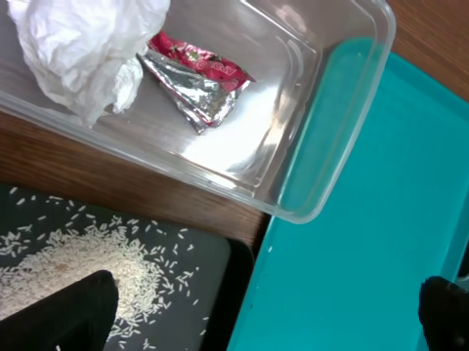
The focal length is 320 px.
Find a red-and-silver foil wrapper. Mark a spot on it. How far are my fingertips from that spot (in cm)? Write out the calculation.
Where the fingertips would meet: at (266, 288), depth ~ 9.5 cm
Red-and-silver foil wrapper: at (181, 63), depth ~ 25.5 cm
Ahead = object depth - fingertip depth = 25.5 - 9.5 = 16.0 cm
Right of the fingertips ~ -7.0 cm
Down from the fingertips ~ -12.5 cm
Straight-line distance = sqrt(ahead**2 + right**2 + down**2) = sqrt(16.0**2 + (-7.0)**2 + (-12.5)**2) = 21.5 cm
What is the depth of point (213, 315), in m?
0.32
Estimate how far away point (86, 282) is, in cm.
8.2
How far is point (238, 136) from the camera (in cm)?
31.6
